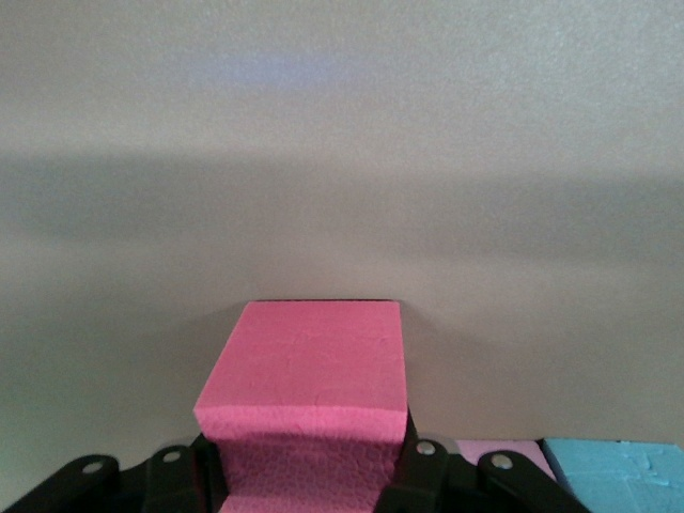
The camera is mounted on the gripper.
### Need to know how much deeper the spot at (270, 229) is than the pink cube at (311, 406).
4.7 cm

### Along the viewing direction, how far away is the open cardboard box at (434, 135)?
I can't spot any open cardboard box.

